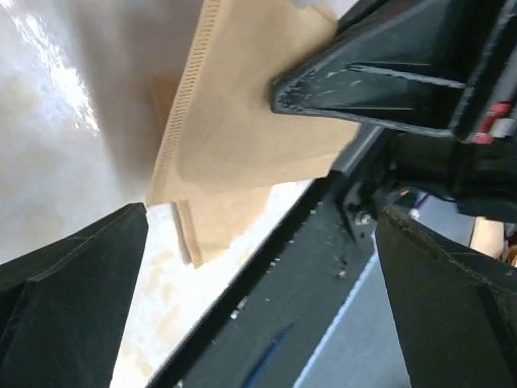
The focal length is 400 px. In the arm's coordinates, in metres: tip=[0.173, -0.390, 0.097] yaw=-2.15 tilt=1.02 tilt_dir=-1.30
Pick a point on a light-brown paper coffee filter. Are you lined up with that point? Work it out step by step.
Light-brown paper coffee filter: at (224, 140)
Spot straight below the gripper: (171, 193)
Error right in the image ≈ 0.015 m
Error up in the image ≈ 0.025 m
Image right, in the arm's axes = (cos(yaw), sin(yaw)) = (cos(-2.15), sin(-2.15)) = (-0.547, -0.837)
Image up, in the arm's axes = (-sin(yaw), cos(yaw)) = (0.837, -0.547)
Move = error right × image right + error up × image up = 0.015 × (-0.547, -0.837) + 0.025 × (0.837, -0.547) = (0.013, -0.026) m
New position = tip + move = (0.173, -0.390) + (0.013, -0.026) = (0.186, -0.416) m
Length of the move = √(0.013² + (-0.026)²) = 0.029 m
Lined up (within 0.02 m)? 0.029 ≥ 0.02, so no
